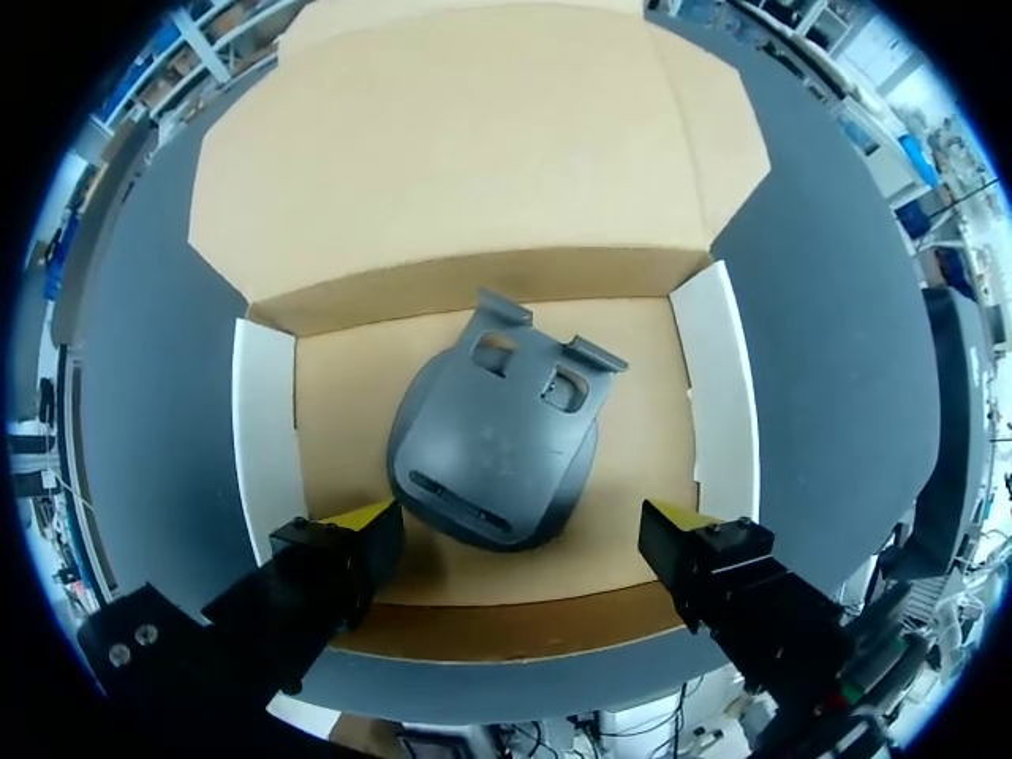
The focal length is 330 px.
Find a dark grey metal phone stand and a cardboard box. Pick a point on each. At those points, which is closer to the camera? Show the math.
Dark grey metal phone stand: pixel (494, 435), depth ≈ 12.8 cm
Cardboard box: pixel (391, 193), depth ≈ 9.8 cm
Comparison: 9.8 < 12.8
Answer: cardboard box
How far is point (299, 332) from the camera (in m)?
0.14
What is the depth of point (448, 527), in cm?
13.2
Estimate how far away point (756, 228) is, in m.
0.16
